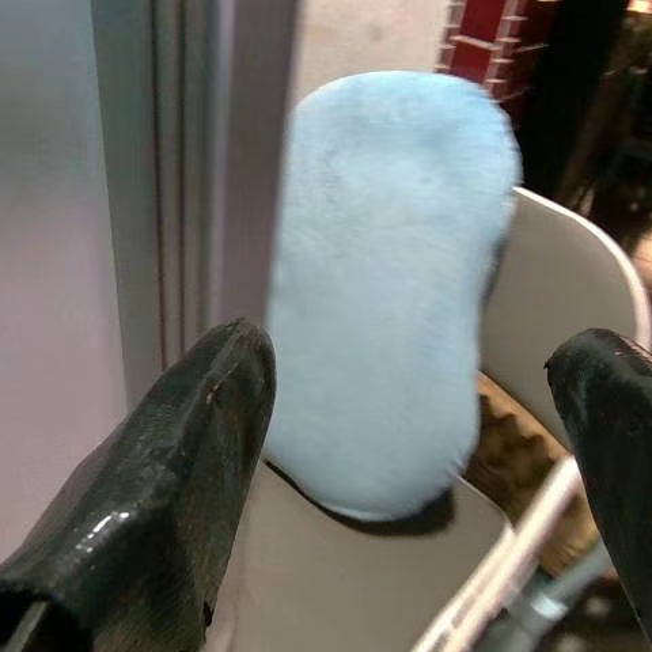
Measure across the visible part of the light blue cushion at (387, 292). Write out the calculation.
Physical span: about 41.3 cm
Endpoints: (361, 519), (414, 72)
Span in the image = sqrt((414 - 361)^2 + (519 - 72)^2) = 450 px
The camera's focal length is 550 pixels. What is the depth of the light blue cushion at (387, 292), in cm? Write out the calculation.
Depth = focal length * physical span / span in the image = 550 * 41.3 / 450 = 50.5 cm
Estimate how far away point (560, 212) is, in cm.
49.1
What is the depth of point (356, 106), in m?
0.507
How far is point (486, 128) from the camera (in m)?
0.464
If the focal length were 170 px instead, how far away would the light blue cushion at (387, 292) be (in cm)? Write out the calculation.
Depth = focal length * physical span / span in the image = 170 * 41.3 / 450 = 15.6 cm
